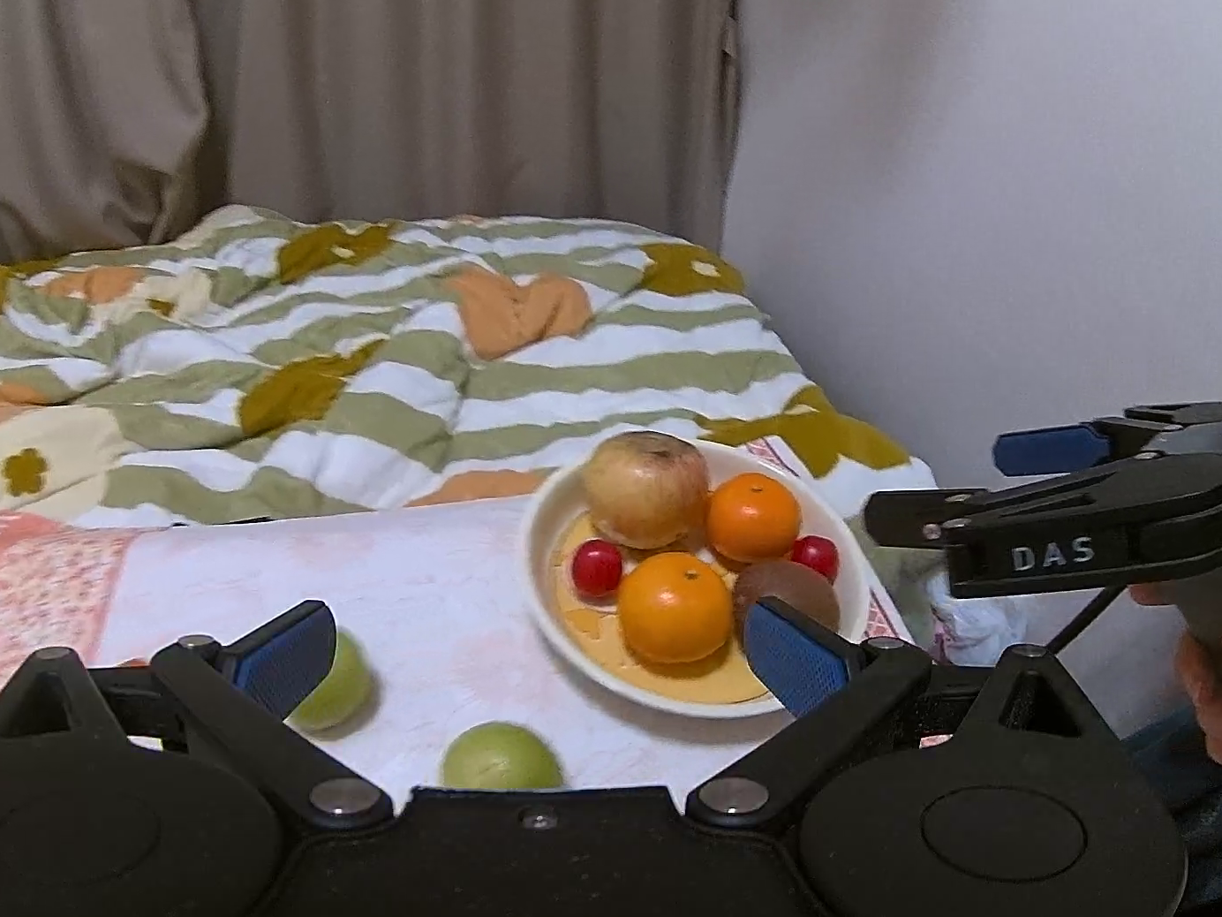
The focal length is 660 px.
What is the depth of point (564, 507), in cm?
39.6
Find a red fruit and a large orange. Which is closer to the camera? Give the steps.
Red fruit: pixel (596, 568), depth ≈ 34.8 cm
Large orange: pixel (675, 604), depth ≈ 31.0 cm
Comparison: 31.0 < 34.8
Answer: large orange
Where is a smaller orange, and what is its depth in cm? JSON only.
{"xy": [753, 517], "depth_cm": 36.5}
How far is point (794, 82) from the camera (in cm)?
99.9
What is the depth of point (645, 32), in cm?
119.1
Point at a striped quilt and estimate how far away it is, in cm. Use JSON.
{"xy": [263, 365], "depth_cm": 84.7}
